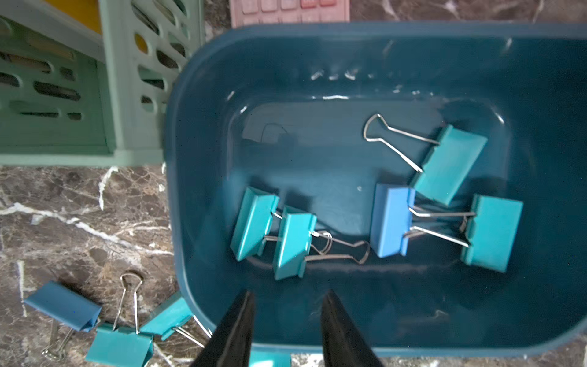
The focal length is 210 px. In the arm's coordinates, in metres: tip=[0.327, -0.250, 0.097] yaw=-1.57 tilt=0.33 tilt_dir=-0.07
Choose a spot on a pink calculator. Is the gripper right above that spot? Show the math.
Pink calculator: at (333, 13)
Going straight down, the gripper lands at: (285, 242)
Error right in the picture ~ 0.033 m
Error up in the picture ~ 0.148 m
Picture right, in the arm's axes = (cos(yaw), sin(yaw)) = (cos(-1.57), sin(-1.57)) = (0.001, -1.000)
Picture up, in the arm's axes = (-sin(yaw), cos(yaw)) = (1.000, 0.001)
Move = error right * picture right + error up * picture up = 0.033 * (0.001, -1.000) + 0.148 * (1.000, 0.001) = (0.148, -0.033) m
New position = tip + move = (0.327, -0.250) + (0.148, -0.033) = (0.475, -0.283) m
Distance to move = sqrt(0.148**2 + (-0.033)**2) = 0.152 m
Lined up (within 0.02 m)? 0.152 >= 0.02, so no
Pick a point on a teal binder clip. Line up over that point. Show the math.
Teal binder clip: at (455, 152)
Going straight down, the gripper lands at: (285, 242)
Error right in the picture ~ 0.125 m
Error up in the picture ~ 0.063 m
Picture right, in the arm's axes = (cos(yaw), sin(yaw)) = (cos(-1.57), sin(-1.57)) = (0.001, -1.000)
Picture up, in the arm's axes = (-sin(yaw), cos(yaw)) = (1.000, 0.001)
Move = error right * picture right + error up * picture up = 0.125 * (0.001, -1.000) + 0.063 * (1.000, 0.001) = (0.063, -0.125) m
New position = tip + move = (0.327, -0.250) + (0.063, -0.125) = (0.390, -0.375) m
Distance to move = sqrt(0.063**2 + (-0.125)**2) = 0.140 m
Lined up to begin with (within 0.02 m)? 0.140 >= 0.02, so no
